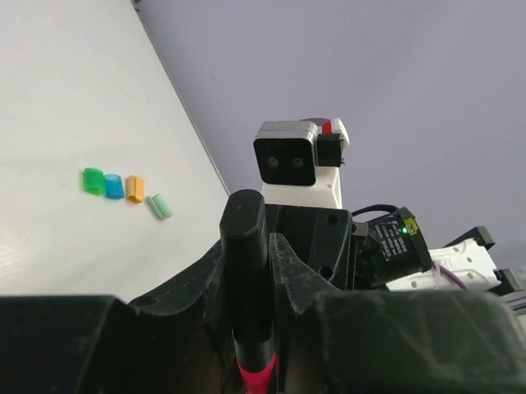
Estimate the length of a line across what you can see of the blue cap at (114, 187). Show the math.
Actual span ≈ 3.4 cm
Edges: (113, 174), (115, 199)
Span in the image = √((115 - 113)² + (199 - 174)²) = 25 px
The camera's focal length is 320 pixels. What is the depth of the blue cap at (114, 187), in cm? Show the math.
Distance from the camera = focal length × actual span / span in the image = 320 × 3.4 / 25 = 43.5 cm
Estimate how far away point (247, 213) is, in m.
0.103
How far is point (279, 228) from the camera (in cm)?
21.7
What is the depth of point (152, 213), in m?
0.496
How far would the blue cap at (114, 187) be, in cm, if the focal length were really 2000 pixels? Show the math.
Distance from the camera = focal length × actual span / span in the image = 2000 × 3.4 / 25 = 272.0 cm
